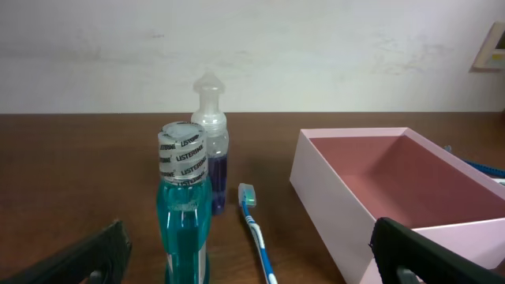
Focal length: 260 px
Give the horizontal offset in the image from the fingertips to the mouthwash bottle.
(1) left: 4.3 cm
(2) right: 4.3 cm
1
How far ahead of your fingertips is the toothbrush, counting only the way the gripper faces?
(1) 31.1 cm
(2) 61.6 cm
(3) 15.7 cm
3
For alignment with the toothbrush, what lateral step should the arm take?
right: 0.4 cm
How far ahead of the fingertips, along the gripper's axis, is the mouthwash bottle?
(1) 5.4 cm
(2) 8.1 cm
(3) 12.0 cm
1
